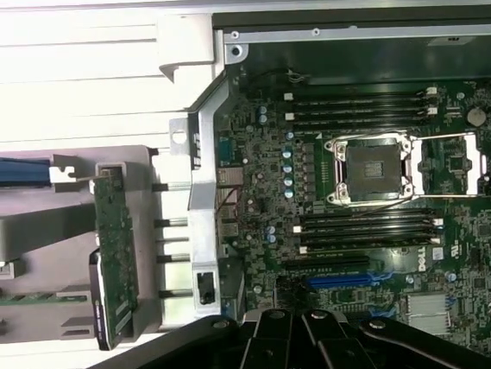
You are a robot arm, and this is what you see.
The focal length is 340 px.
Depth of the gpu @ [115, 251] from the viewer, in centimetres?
31.6 cm
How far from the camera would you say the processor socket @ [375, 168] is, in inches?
14.2 in
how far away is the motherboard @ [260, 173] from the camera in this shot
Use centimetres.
35.8 cm
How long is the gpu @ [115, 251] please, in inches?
6.6 in
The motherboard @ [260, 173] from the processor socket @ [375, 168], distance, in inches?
4.8 in
